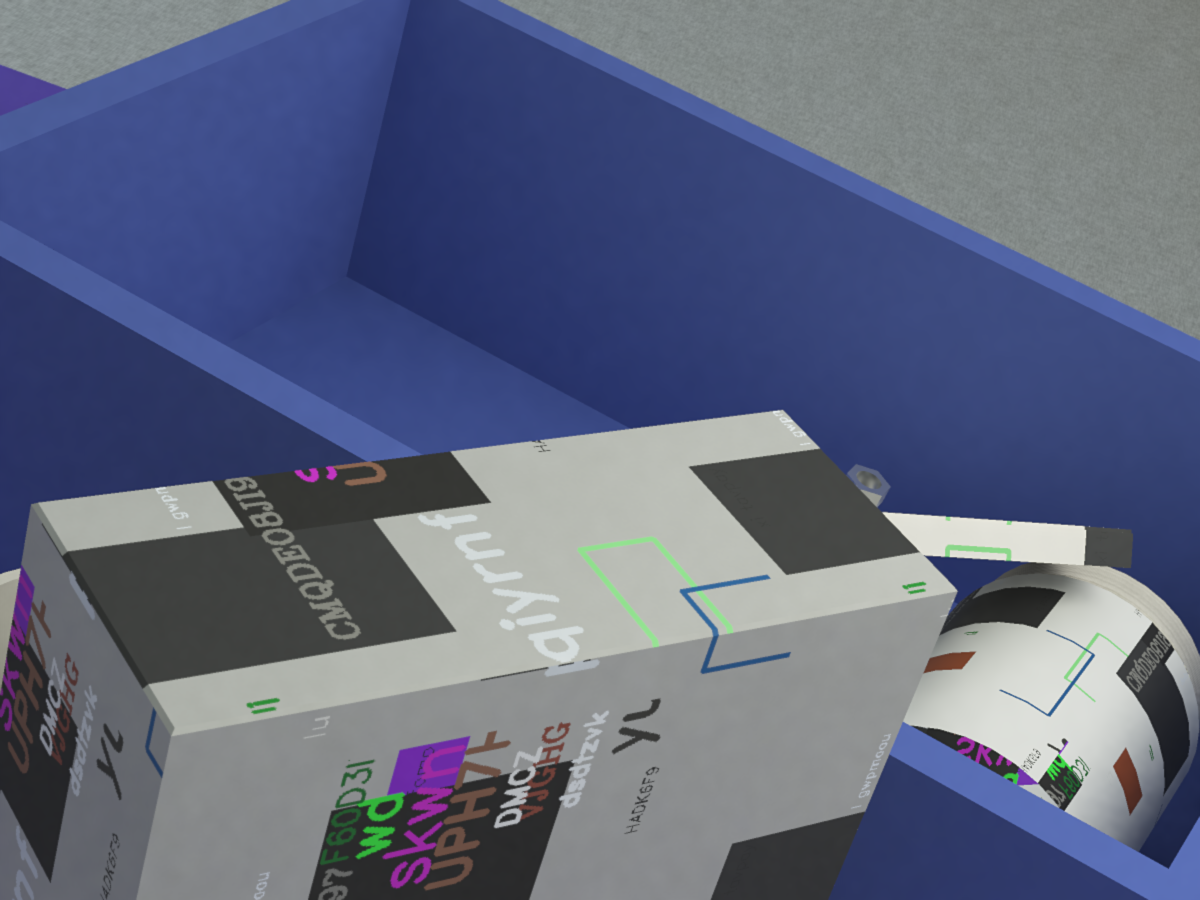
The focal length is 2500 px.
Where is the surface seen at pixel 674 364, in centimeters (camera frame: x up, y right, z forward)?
(2.9, 2.5, 84.1)

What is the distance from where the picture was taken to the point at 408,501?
0.438m

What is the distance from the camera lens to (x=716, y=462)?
0.475 m

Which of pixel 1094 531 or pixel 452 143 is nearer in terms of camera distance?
pixel 1094 531

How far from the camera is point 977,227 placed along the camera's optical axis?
3.317 meters

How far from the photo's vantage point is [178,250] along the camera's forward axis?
30.69 inches

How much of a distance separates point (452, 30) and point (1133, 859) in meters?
0.405

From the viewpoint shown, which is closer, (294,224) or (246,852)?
(246,852)

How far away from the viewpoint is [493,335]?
0.873 meters

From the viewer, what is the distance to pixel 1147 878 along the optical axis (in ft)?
1.768

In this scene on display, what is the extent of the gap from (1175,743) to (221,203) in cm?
33.6

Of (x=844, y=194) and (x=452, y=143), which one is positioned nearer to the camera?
(x=844, y=194)

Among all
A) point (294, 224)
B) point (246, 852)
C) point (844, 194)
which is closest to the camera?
point (246, 852)

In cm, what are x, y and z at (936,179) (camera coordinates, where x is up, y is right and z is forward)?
(36.9, 45.9, 340.9)

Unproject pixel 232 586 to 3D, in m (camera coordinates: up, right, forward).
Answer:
(-0.022, -0.060, 0.406)

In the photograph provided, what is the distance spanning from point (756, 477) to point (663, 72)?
9.983 feet

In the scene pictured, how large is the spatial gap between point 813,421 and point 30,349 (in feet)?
0.939

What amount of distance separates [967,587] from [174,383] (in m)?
0.309

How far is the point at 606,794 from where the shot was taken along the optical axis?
1.448 ft

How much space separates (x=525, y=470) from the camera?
45.6 cm

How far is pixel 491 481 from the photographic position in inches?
17.72

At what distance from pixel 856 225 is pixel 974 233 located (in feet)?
0.121

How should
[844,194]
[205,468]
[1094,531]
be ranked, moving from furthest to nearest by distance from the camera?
1. [844,194]
2. [1094,531]
3. [205,468]
